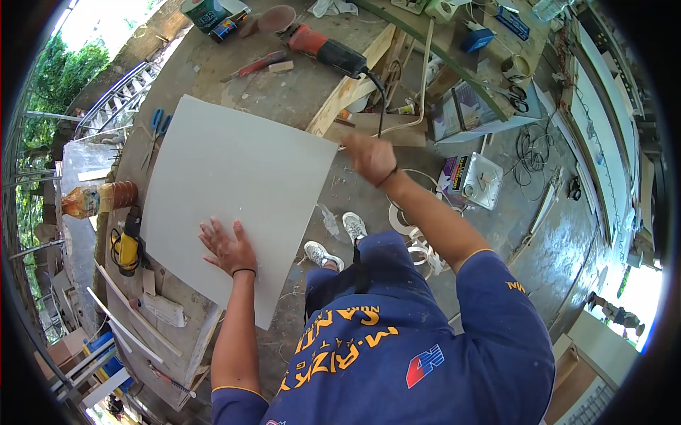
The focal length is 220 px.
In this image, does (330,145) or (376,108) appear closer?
(330,145)

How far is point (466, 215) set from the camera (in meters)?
1.224

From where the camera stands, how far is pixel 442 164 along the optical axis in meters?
1.229

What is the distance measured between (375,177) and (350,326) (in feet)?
0.852

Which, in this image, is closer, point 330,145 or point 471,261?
point 471,261

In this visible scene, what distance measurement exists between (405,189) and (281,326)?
1.454 metres

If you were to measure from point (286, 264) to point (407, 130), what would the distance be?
1.087m

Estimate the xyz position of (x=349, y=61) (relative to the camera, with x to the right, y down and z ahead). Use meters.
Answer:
(0.031, -0.307, 0.378)

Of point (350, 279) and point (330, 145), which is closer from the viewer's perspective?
point (330, 145)

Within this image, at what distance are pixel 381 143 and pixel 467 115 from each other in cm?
73.4

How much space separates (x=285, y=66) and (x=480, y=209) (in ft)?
4.646

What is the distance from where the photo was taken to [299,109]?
447mm

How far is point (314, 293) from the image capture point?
0.633 m

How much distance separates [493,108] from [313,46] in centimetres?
45.6

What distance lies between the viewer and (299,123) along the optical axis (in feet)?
1.481

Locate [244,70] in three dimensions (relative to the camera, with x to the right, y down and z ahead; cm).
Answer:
(-22.1, -34.2, 42.6)

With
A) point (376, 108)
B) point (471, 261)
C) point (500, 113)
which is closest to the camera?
point (471, 261)

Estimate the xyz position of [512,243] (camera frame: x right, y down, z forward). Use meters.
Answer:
(1.396, 0.268, 1.281)

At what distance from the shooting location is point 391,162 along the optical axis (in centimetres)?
40.0

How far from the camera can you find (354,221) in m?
1.247

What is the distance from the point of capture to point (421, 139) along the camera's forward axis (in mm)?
1220

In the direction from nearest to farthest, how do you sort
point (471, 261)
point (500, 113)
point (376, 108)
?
point (471, 261) < point (500, 113) < point (376, 108)

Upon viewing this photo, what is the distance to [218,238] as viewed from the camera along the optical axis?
1.411 ft
